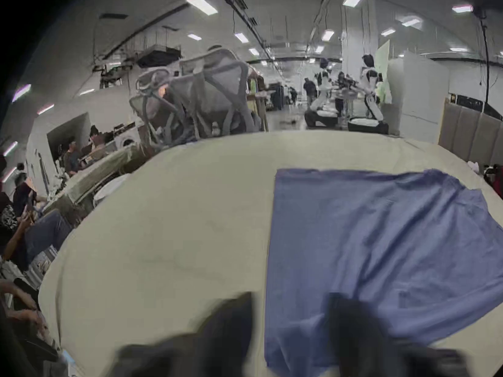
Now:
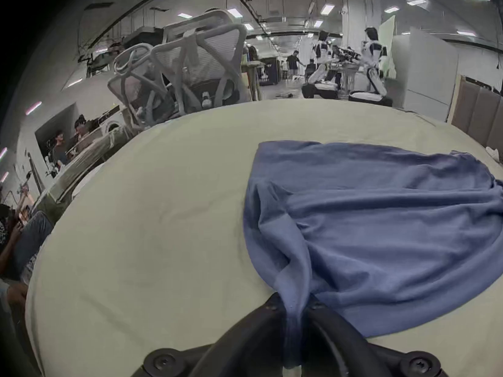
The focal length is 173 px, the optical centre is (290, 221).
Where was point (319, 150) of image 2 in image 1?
[317, 175]
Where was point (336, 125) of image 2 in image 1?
[331, 155]
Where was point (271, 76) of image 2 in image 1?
[276, 102]
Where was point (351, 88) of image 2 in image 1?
[351, 114]
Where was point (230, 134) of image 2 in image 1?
[251, 160]
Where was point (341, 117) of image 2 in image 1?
[336, 148]
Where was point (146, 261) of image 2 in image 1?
[207, 237]
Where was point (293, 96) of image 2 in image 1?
[296, 122]
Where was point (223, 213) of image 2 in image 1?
[259, 211]
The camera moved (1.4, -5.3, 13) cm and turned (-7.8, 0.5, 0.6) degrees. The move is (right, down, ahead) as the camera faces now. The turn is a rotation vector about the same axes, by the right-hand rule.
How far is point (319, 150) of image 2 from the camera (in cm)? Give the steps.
Match in image 1: (317, 175)
Lens distortion: small
Without the rotation = (317, 175) rotated by (7.8, -0.5, -0.6) degrees = (316, 148)
Parallax in x = 316 - 319 = -3 px, too small to triangulate
Estimated depth ≈ 26.0 cm
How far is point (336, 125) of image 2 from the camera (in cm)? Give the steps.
Match in image 1: (331, 155)
Lens distortion: too large to triangulate
Estimated depth ≈ 39.8 cm
